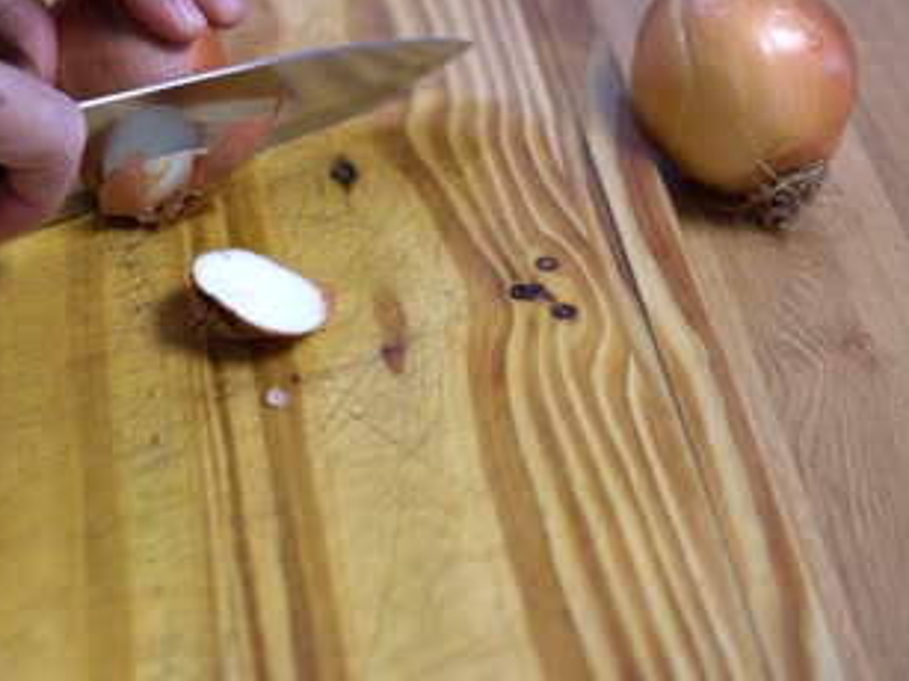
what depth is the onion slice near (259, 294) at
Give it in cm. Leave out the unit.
54.8

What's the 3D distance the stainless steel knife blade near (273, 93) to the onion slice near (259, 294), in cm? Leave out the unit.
7.2

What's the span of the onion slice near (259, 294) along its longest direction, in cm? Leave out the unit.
4.3

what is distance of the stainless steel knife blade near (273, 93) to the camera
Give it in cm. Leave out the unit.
58.0

